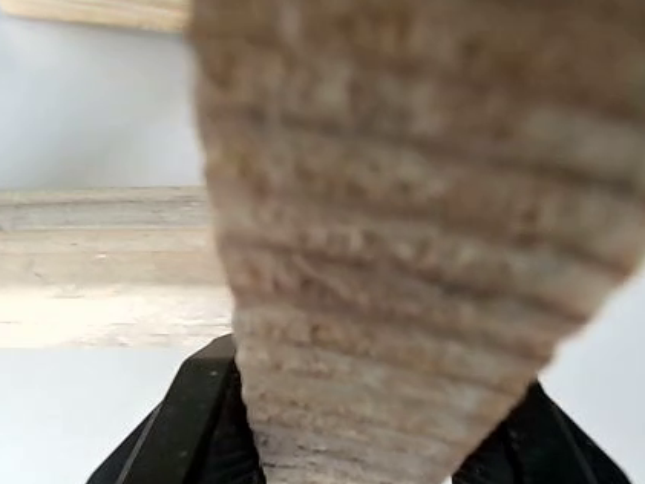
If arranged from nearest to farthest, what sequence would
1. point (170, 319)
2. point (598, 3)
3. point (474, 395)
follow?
point (598, 3)
point (474, 395)
point (170, 319)

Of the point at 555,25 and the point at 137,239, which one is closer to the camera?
the point at 555,25

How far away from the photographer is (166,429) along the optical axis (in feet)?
0.19

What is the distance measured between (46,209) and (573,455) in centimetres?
14.3

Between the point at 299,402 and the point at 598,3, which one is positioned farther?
the point at 299,402

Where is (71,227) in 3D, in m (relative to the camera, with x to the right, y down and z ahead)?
(-0.069, -0.003, 0.133)

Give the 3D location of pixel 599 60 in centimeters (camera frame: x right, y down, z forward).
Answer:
(1.9, -1.2, 3.4)

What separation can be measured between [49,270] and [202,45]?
10.7 cm

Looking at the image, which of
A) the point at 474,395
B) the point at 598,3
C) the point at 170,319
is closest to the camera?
the point at 598,3

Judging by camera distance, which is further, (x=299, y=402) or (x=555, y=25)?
(x=299, y=402)

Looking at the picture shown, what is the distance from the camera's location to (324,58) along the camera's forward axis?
0.04 m

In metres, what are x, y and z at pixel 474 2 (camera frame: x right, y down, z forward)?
(0.010, -0.016, 0.034)

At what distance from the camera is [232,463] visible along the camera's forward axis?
0.196 feet

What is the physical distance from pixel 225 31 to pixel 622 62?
2.8 cm

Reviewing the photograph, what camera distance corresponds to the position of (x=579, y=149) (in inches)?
1.45

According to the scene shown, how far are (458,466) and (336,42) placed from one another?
5.9cm

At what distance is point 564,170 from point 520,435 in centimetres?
3.6

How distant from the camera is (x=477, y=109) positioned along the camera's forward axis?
0.04 metres

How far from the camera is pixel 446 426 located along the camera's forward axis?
0.189 feet

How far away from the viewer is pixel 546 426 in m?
0.06

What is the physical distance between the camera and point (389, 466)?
0.213 ft

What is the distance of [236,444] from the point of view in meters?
0.06

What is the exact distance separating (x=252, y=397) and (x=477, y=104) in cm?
4.6
